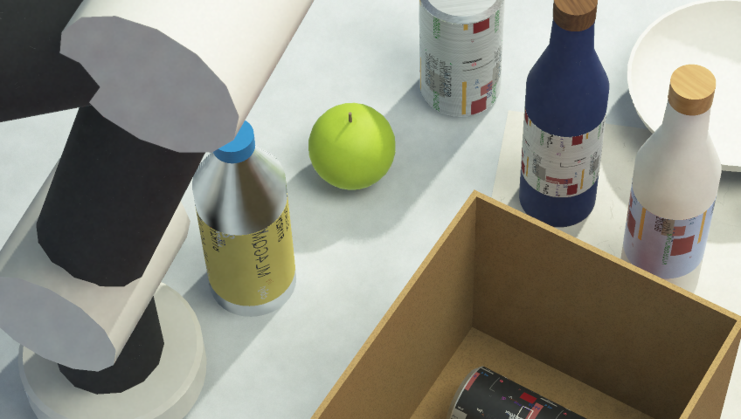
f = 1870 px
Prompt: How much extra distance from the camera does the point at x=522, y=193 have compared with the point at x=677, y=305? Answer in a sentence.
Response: It's 22 centimetres deeper.

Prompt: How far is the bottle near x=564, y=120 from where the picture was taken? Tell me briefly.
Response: Approximately 133 centimetres.

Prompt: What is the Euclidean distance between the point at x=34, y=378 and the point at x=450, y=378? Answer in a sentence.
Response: That's roughly 30 centimetres.

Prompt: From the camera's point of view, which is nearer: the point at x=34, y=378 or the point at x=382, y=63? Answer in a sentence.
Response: The nearer one is the point at x=34, y=378.

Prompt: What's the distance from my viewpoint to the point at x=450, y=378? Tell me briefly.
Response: Looks like 136 centimetres.

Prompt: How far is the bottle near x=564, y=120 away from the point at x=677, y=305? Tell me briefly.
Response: ~18 centimetres

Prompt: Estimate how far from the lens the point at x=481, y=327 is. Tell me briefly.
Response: Close to 138 centimetres.

